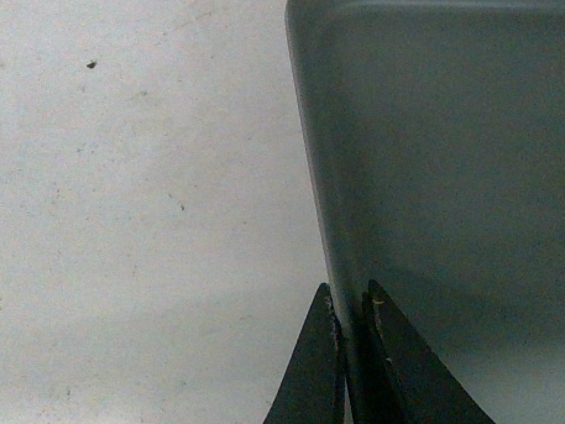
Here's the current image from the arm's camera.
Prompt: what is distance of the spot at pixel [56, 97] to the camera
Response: 136 mm.

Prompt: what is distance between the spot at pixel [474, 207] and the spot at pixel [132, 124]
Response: 91 mm.

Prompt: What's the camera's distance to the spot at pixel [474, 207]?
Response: 121 mm.

